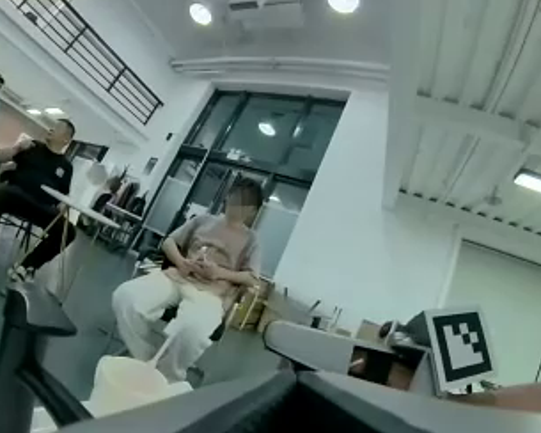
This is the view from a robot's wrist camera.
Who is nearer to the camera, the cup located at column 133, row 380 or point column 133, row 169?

Closer: the cup located at column 133, row 380

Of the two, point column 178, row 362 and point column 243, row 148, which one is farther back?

Looks like point column 243, row 148.

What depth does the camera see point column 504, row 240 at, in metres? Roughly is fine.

I'd estimate 2.9 m.

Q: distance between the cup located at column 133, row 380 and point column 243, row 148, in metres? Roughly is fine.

I'd say 5.3 m.

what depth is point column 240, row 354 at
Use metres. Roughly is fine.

Approximately 2.2 m.

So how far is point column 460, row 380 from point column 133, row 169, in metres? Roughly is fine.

Best guess: 6.5 m.

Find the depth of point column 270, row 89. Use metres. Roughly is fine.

Looks like 5.5 m.

